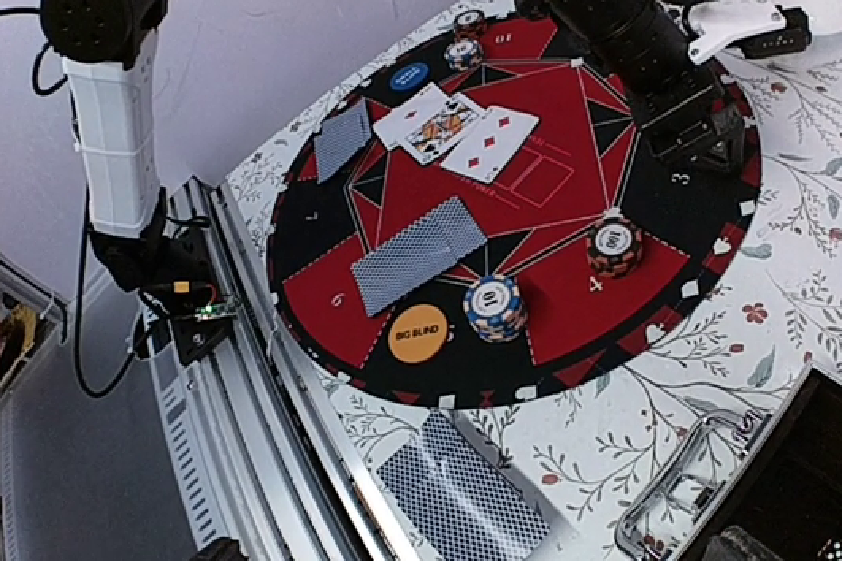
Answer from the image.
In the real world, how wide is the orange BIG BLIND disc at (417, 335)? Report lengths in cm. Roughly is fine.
5 cm.
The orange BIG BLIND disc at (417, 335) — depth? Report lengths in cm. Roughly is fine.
41 cm.
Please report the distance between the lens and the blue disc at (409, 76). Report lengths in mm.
593 mm.
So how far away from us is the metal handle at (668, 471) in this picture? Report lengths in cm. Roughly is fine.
29 cm.
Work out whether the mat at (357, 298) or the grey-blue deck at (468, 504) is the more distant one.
The mat.
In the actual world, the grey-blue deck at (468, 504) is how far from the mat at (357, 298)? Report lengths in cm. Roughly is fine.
21 cm.
